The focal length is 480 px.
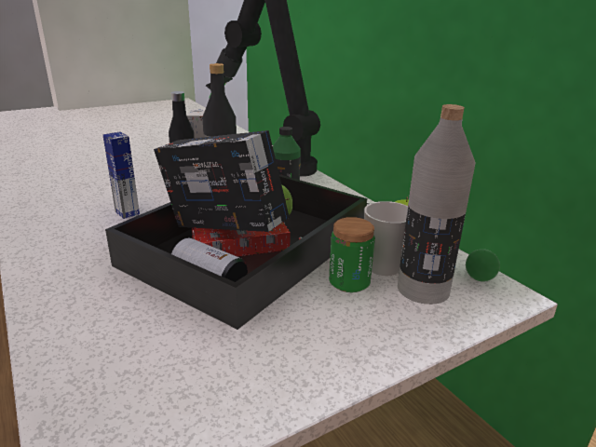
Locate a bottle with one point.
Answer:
[436, 210]

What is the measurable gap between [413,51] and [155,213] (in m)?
0.900

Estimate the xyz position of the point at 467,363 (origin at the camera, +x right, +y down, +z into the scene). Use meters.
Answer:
(0.516, 0.426, 1.470)

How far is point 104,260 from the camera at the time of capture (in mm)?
891

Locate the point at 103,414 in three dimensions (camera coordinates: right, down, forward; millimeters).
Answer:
(-231, 228, 576)

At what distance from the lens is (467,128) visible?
128.1 cm

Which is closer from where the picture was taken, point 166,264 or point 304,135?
point 166,264

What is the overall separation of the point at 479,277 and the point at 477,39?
67.3cm

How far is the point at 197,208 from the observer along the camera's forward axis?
2.882ft

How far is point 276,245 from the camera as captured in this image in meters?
0.919

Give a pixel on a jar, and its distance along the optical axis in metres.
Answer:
[351, 254], 0.774 metres

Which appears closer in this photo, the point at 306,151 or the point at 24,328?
the point at 24,328

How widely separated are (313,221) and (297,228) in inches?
1.98

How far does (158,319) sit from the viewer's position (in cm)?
73.8

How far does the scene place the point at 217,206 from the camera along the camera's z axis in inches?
33.31

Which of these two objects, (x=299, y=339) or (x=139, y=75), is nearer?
(x=299, y=339)

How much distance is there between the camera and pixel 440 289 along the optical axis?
77.9 centimetres

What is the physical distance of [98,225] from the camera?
1013 mm

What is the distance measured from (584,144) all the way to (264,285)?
0.767 meters

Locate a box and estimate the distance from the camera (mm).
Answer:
(121, 174), 1005 mm
